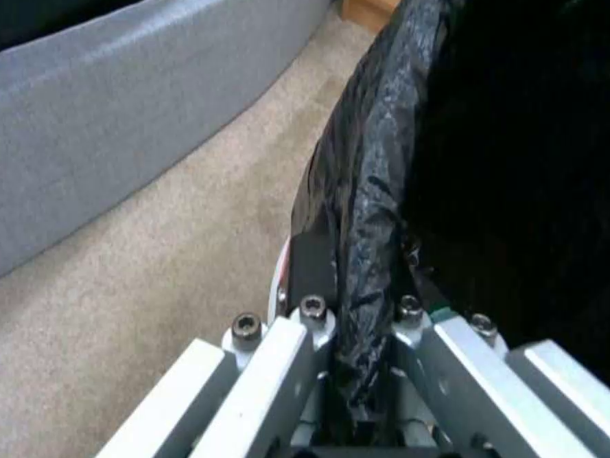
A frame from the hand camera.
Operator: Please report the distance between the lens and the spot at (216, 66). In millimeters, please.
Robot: About 520 mm from the camera.
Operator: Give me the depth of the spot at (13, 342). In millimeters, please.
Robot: It's roughly 384 mm from the lens.
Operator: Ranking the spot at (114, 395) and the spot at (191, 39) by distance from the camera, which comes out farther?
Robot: the spot at (191, 39)
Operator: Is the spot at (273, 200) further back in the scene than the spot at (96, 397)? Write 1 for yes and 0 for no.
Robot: 1
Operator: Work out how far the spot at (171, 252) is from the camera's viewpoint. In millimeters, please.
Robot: 467 mm or so.
